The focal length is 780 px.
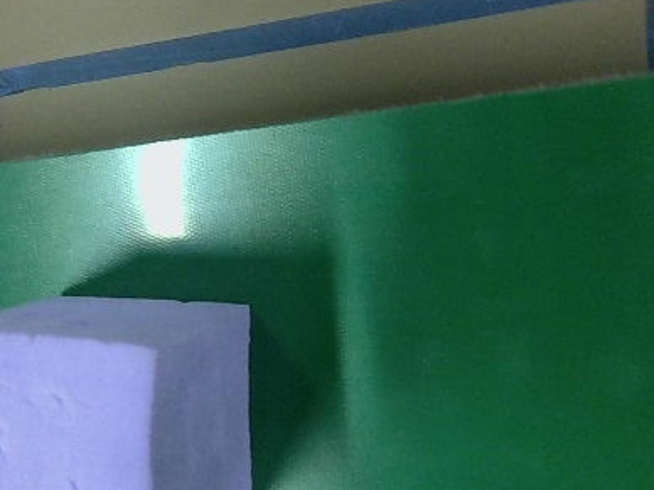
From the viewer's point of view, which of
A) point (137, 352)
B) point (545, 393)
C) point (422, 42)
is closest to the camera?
point (137, 352)

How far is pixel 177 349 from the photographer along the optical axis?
17.1cm

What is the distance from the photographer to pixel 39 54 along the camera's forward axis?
0.957 feet

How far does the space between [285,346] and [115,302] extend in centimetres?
4.9

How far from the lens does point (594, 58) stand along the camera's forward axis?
24.9cm

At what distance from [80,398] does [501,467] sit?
0.104 meters

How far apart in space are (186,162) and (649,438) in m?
0.134

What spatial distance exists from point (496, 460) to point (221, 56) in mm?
165

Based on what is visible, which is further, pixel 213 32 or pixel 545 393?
pixel 213 32

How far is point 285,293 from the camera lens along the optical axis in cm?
20.5

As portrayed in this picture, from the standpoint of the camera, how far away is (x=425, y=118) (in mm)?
193

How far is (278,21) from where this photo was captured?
0.888 ft

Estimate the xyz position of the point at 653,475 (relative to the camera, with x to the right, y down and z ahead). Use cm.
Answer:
(7.7, 5.5, 18.7)

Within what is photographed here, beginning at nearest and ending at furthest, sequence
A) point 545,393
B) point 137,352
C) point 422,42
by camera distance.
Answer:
point 137,352, point 545,393, point 422,42

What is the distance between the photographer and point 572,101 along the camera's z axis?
0.608ft

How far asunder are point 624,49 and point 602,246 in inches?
3.51

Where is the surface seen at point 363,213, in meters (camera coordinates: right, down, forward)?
(0.009, -0.008, 0.199)

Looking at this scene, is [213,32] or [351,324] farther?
[213,32]

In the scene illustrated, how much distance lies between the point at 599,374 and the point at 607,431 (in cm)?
1.4

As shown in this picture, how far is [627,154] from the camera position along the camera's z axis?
0.184m

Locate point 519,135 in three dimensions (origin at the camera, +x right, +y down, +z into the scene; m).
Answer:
(0.045, -0.026, 0.189)

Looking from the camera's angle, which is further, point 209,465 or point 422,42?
point 422,42

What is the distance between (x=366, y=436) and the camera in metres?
0.202
